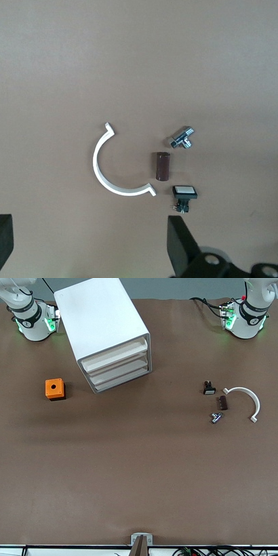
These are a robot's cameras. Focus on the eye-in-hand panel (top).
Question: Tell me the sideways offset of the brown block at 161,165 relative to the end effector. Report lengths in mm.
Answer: right by 132 mm

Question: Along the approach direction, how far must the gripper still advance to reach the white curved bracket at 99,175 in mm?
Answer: 437 mm

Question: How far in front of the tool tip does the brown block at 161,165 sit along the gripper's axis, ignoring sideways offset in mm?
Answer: 423 mm

